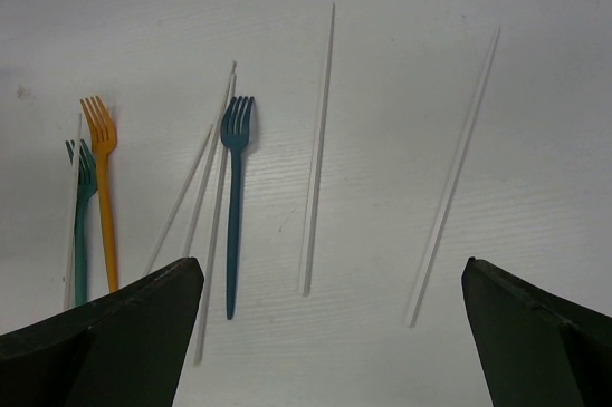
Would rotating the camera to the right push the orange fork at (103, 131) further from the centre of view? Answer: Yes.
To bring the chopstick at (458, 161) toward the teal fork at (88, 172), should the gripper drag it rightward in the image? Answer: No.
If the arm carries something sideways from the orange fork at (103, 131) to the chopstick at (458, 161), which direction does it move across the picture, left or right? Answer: Right.
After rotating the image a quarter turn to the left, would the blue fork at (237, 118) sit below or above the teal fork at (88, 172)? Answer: Above.
